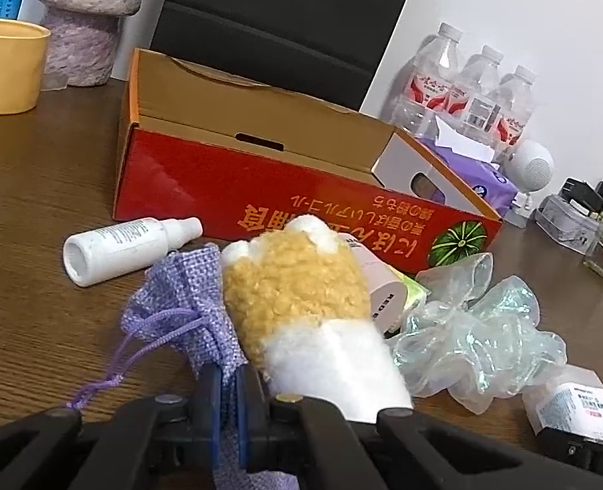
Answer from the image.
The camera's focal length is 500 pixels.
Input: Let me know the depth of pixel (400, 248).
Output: 16.3 in
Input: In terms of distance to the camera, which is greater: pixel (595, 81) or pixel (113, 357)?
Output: pixel (595, 81)
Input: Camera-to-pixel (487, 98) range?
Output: 26.8 in
